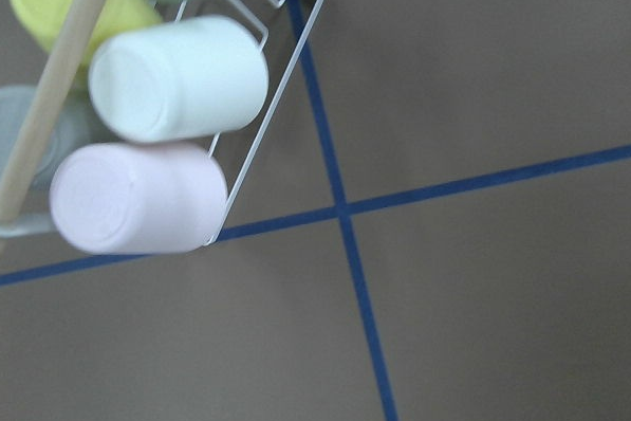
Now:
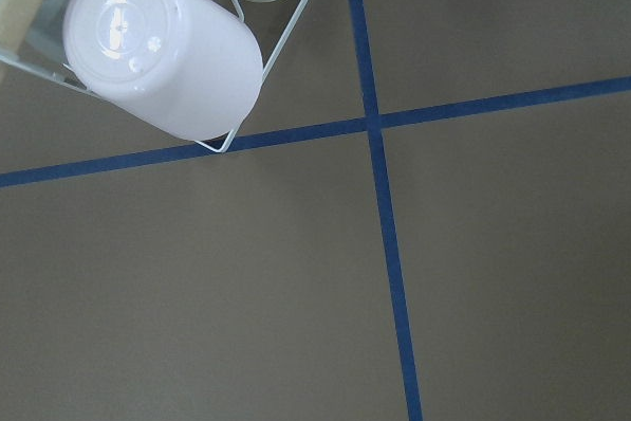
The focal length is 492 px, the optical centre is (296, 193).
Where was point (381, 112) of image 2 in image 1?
[348, 201]
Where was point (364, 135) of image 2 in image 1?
[335, 222]
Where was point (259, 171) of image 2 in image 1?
[245, 258]
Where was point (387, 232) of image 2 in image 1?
[362, 308]
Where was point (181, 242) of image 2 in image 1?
[182, 324]
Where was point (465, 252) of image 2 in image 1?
[434, 323]
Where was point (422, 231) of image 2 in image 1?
[393, 306]
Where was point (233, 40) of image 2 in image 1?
[191, 184]
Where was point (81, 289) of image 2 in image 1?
[101, 367]
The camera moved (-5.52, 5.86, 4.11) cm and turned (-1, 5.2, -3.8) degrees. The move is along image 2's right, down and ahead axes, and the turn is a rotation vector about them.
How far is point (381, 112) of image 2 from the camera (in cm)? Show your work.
Same point in image 1: (348, 201)
Lens distortion: small
Corrected for the turn = (348, 201) rotated by (1, -5.2, 3.8) degrees = (303, 194)
Parallax in y = 194 - 112 = 82 px
Pixels from centre = 194 - 193 = 1 px
Depth = (focal length · move down - pixels from centre · move ahead) / parallax = (492 · 5.86 - 1 · 4.11) / 82 = (2883.12 - 4.11) / 82 = 2879.01 / 82 = 35.1 cm
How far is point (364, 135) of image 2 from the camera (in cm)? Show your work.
Same point in image 1: (335, 222)
Lens distortion: small
Corrected for the turn = (335, 222) rotated by (1, -5.2, 3.8) degrees = (289, 214)
Parallax in y = 214 - 135 = 79 px
Pixels from centre = 214 - 193 = 21 px
Depth = (focal length · move down - pixels from centre · move ahead) / parallax = (492 · 5.86 - 21 · 4.11) / 79 = (2883.12 - 86.31) / 79 = 2796.81 / 79 = 35.4 cm
